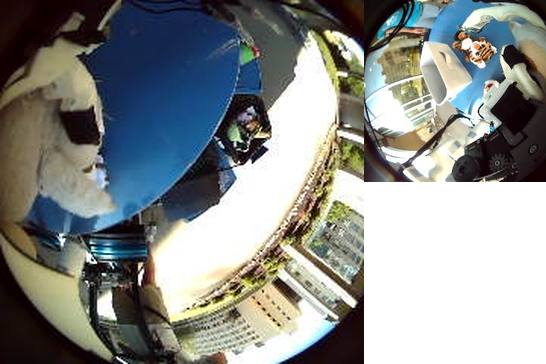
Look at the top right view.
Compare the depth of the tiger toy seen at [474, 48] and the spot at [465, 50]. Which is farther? spot at [465, 50]
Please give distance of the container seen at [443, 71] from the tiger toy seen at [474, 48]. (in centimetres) 13.9
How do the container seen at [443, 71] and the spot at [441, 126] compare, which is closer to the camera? container seen at [443, 71]
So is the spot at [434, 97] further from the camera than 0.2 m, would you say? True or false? true
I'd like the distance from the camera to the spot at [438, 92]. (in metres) 0.409
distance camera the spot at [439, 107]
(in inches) 130.6
